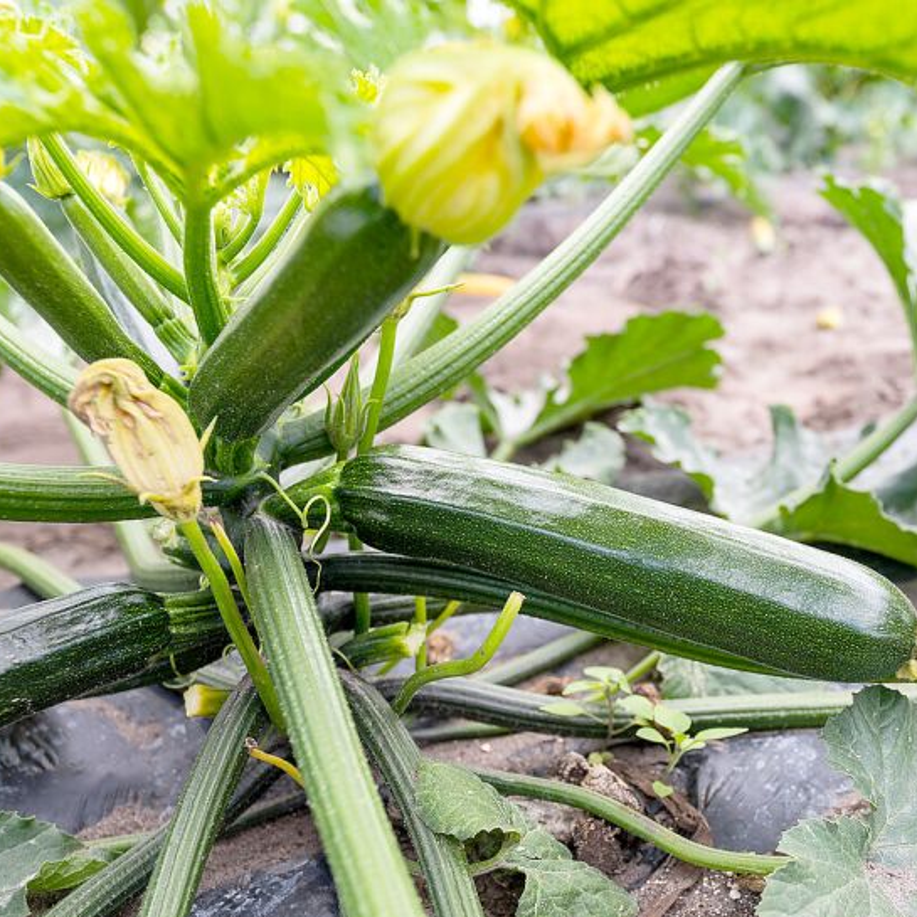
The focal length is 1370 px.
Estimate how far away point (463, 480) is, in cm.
42.2
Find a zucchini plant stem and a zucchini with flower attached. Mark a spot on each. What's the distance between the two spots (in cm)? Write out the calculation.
Zucchini plant stem: at (534, 283), depth ~ 45.9 cm
Zucchini with flower attached: at (643, 567), depth ~ 40.4 cm
Difference in the image plane ~ 9.6 cm
Depth difference = 45.9 - 40.4 = 5.5 cm
Total distance = sqrt(difference in the image plane**2 + depth difference**2) = sqrt(9.6**2 + 5.5**2) = 11.1 cm
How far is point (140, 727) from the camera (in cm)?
54.0
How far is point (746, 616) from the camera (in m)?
0.40
